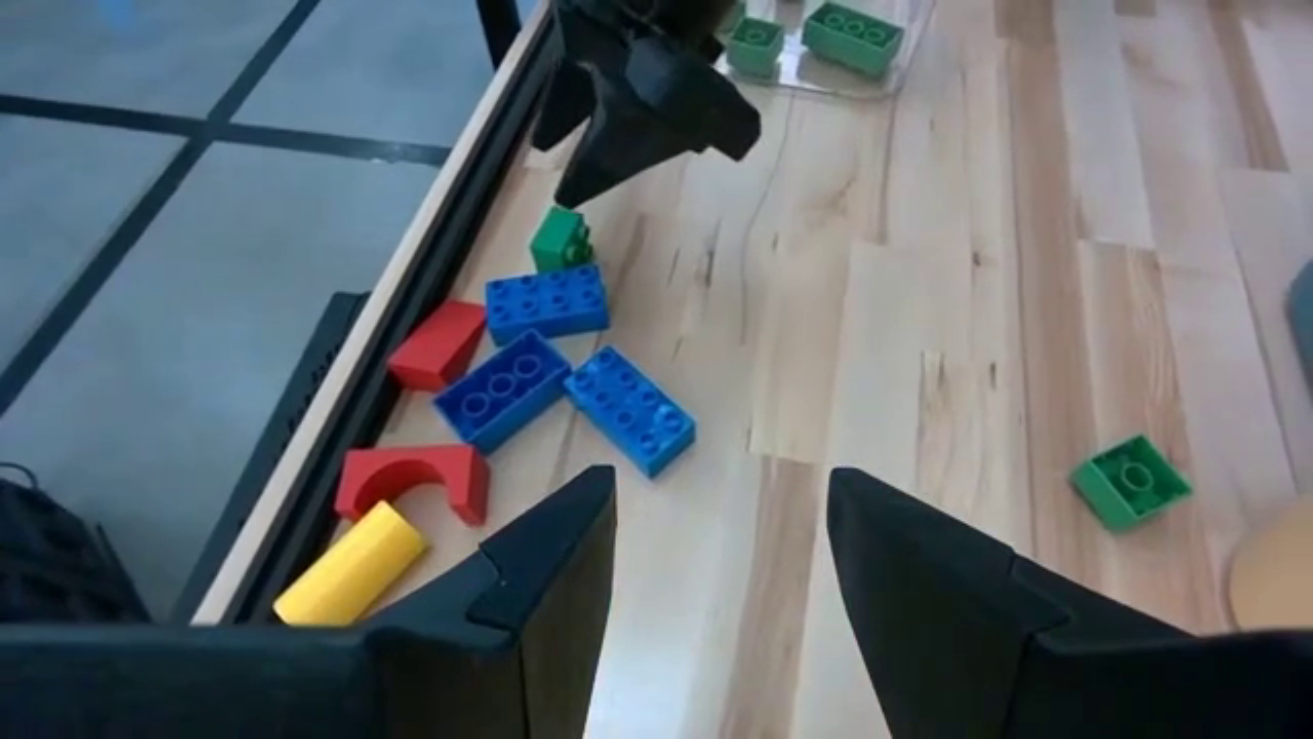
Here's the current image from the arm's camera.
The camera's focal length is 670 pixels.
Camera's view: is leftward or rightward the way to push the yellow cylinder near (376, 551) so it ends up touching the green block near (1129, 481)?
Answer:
rightward
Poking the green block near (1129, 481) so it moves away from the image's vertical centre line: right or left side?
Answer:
left
